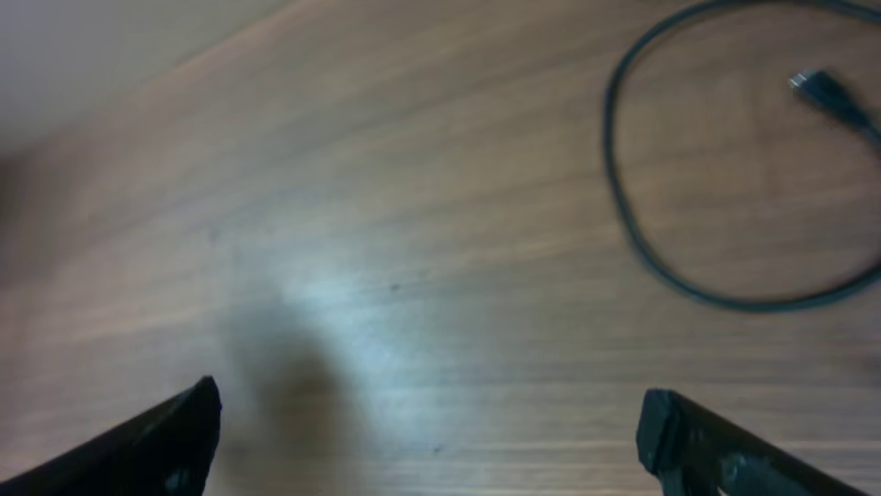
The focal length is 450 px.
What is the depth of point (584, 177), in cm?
31.0
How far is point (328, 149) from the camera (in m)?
0.43
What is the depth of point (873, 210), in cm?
23.3
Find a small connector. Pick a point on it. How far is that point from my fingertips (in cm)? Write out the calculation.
Where the fingertips would meet: pixel (435, 411), depth ≈ 9.5 cm
Small connector: pixel (818, 87), depth ≈ 25.7 cm
Ahead = object depth − fingertip depth = 25.7 − 9.5 = 16.2 cm
Right of the fingertips ≈ 22.2 cm
Down from the fingertips ≈ -12.7 cm
Straight-line distance = √(ahead² + right² + down²) = √(16.2² + 22.2² + (-12.7)²) = 30.3 cm
